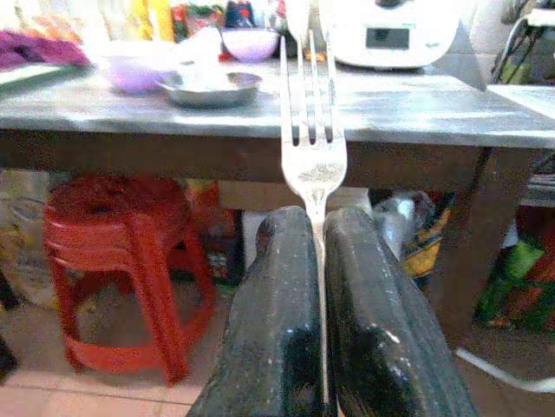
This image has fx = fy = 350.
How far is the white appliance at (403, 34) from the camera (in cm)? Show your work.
Actual size ≈ 25.0 cm
Endpoints: (333, 34), (454, 34)
Apparent size = 454 - 333 = 121 px
Distance from the camera = focal length * actual size / apparent size = 350 * 25.0 / 121 = 72.3 cm
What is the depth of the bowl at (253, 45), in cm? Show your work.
Actual size ≈ 12.8 cm
Endpoints: (225, 45), (277, 45)
Apparent size = 277 - 225 = 52 px
Distance from the camera = focal length * actual size / apparent size = 350 * 12.8 / 52 = 86.2 cm
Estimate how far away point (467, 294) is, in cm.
57.7
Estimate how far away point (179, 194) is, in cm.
83.2
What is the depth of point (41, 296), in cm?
106.6
